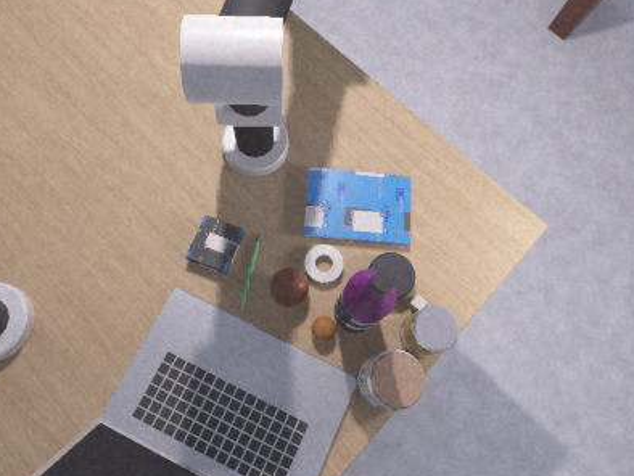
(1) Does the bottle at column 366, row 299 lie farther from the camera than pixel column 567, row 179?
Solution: no
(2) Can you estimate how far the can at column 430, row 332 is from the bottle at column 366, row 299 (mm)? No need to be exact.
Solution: Roughly 170 mm in a straight line.
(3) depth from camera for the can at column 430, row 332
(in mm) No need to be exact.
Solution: Close to 870 mm.
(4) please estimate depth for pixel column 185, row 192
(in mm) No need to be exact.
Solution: Roughly 1020 mm from the viewpoint.
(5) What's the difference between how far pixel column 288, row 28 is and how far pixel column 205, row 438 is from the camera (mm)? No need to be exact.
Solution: Pixel column 288, row 28 sits 226 mm further back.
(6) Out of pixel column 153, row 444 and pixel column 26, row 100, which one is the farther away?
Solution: Pixel column 26, row 100 lies farther out.
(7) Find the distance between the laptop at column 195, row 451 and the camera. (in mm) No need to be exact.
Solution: Estimated at 898 mm.
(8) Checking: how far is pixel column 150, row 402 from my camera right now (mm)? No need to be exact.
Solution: 911 mm.
